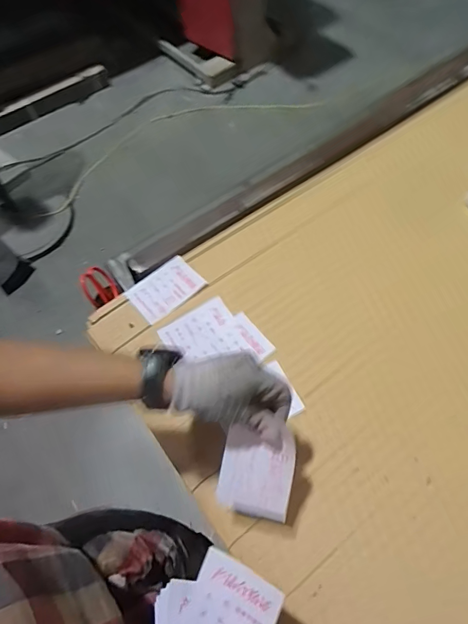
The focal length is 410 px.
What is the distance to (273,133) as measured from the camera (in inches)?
87.08

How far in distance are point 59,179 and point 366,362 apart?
6.360ft

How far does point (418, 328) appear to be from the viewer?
22.41 inches

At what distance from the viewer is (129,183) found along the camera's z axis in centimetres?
213.7

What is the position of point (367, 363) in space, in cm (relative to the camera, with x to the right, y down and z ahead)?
(18.0, 6.9, 54.9)

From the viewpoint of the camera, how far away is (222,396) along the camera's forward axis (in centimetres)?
38.7

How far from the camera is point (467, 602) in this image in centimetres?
41.3

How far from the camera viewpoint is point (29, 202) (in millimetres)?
1863

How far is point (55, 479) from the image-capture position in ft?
4.82

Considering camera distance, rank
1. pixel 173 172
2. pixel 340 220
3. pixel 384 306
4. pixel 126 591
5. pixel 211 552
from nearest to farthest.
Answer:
pixel 211 552 → pixel 126 591 → pixel 384 306 → pixel 340 220 → pixel 173 172

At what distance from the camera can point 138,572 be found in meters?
0.46

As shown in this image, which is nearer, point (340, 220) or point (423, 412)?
point (423, 412)

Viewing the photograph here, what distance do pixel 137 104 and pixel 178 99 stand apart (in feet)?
0.74

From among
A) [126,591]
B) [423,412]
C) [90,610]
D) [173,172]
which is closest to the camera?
[90,610]

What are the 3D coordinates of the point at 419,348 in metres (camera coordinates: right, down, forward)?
(0.255, 0.050, 0.557)

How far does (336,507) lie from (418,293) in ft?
1.05

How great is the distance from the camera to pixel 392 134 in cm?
75.7

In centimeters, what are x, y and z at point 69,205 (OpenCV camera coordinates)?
(-73.3, -47.2, 180.5)

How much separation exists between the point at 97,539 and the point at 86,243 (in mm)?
1873

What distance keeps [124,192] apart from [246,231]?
1.64 meters

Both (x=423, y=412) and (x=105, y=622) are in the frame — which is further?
(x=423, y=412)

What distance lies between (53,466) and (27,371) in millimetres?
1295
